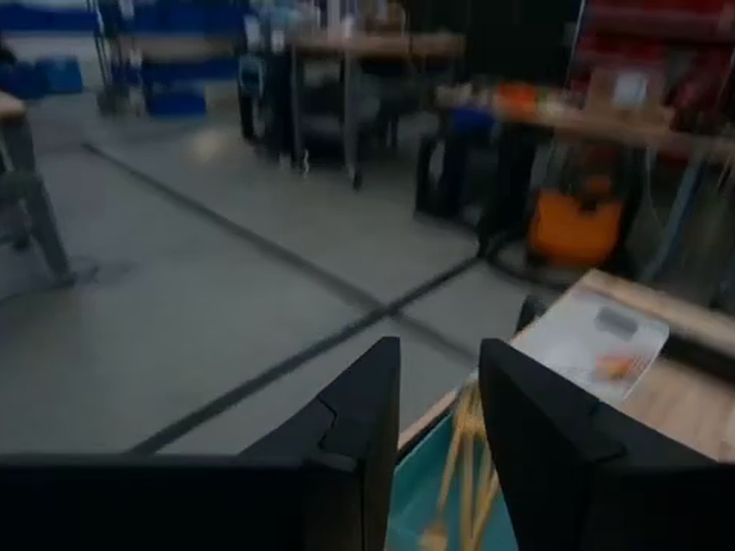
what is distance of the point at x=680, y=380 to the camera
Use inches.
25.7 inches

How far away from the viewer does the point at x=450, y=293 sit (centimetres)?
244.9 centimetres

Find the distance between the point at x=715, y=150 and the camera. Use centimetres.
223.8 centimetres

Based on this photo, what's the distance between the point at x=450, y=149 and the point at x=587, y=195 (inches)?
34.4 inches

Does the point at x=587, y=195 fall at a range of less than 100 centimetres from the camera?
no

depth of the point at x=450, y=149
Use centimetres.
300.9 centimetres

